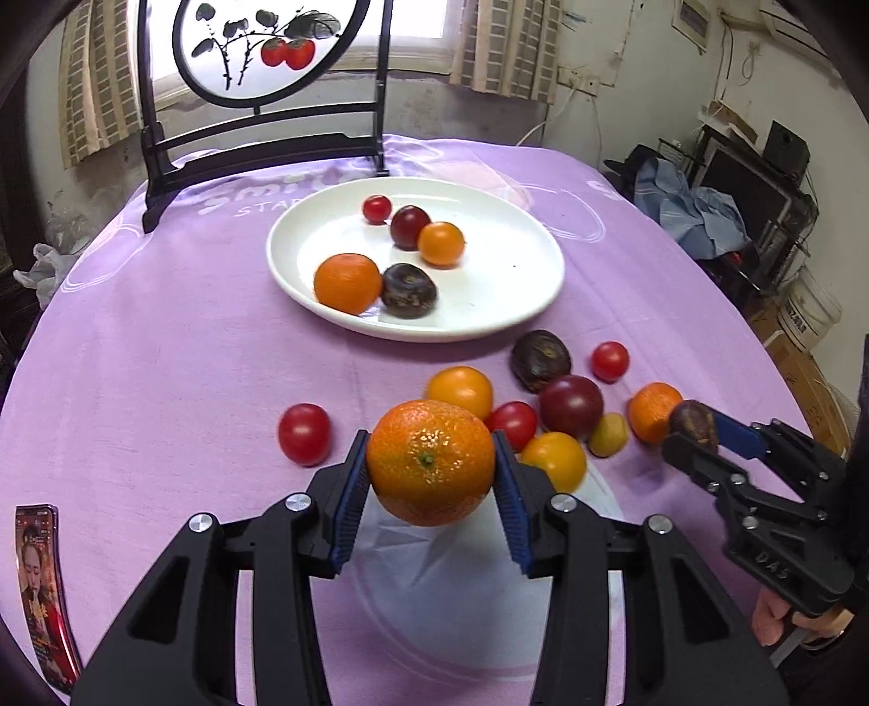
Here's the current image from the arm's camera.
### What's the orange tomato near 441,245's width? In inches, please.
1.6 in

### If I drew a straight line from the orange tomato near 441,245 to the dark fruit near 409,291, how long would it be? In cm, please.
6.6 cm

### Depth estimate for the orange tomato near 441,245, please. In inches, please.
10.4 in

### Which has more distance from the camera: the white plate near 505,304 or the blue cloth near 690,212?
the blue cloth

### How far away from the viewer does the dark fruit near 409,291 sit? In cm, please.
22.4 cm

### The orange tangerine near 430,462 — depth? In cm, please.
9.6 cm

